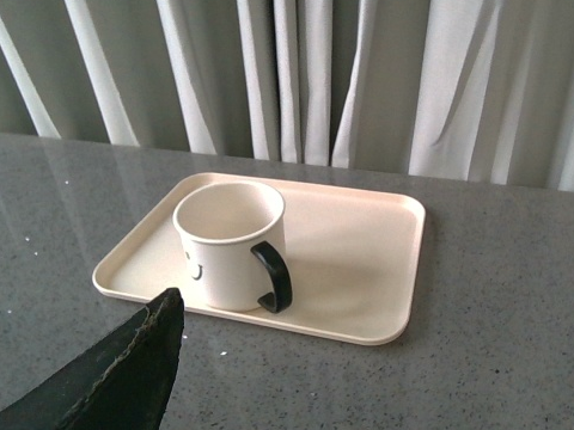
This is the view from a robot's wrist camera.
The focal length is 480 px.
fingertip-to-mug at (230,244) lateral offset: left by 98 millimeters
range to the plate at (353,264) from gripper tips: 410 millimeters
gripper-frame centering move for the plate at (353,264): right by 2 millimeters, down by 246 millimeters
